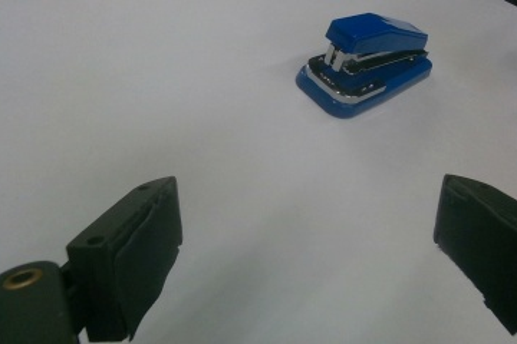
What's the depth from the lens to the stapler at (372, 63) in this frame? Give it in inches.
9 inches
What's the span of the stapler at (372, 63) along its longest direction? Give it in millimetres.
103 millimetres
